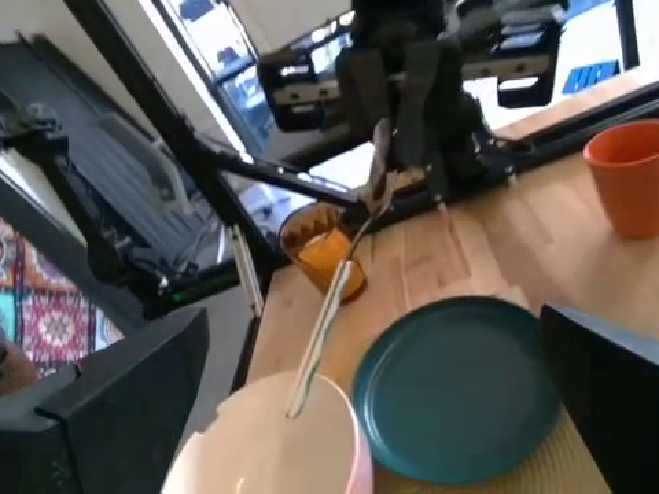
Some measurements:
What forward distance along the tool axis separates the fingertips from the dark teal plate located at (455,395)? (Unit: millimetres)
Approximately 247 mm.
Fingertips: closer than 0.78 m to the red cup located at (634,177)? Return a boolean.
True
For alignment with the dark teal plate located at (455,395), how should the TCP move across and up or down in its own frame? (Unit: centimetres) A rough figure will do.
Shift 10 cm right and 22 cm down.
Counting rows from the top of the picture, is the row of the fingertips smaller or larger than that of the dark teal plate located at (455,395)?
The row number is smaller for the fingertips.
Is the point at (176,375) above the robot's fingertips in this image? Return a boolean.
False.
